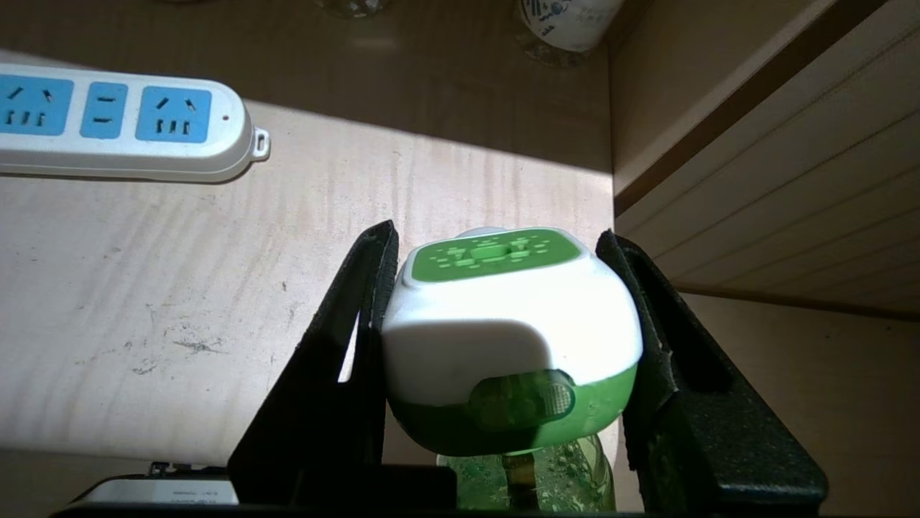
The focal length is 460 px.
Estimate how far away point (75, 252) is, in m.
0.24
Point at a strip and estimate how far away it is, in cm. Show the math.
Location: (130, 121)
Edges: (131, 178), (136, 75)
Span in the image = sqrt((136 - 131)^2 + (178 - 75)^2) = 103 px
Physical span ≈ 5.5 cm
Depth = focal length * physical span / span in the image = 460 * 5.5 / 103 = 24.6 cm
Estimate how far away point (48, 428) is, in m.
0.21
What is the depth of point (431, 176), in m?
0.30
